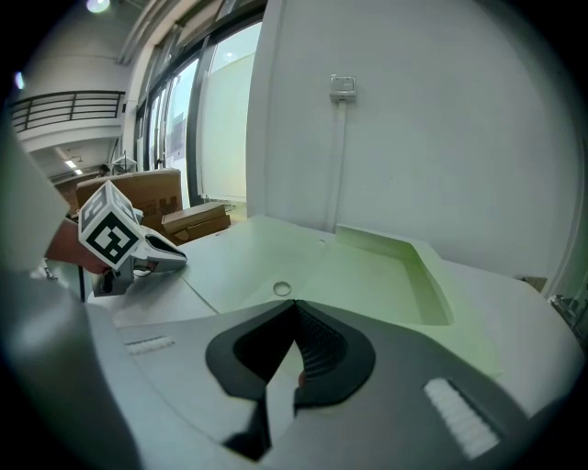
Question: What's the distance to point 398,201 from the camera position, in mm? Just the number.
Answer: 382

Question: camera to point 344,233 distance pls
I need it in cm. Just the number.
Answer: 35.1

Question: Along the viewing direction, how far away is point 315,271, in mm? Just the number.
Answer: 244

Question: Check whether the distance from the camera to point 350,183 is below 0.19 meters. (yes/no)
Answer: No

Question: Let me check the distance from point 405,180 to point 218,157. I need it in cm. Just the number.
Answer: 124.9

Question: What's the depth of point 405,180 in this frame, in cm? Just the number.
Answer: 35.4

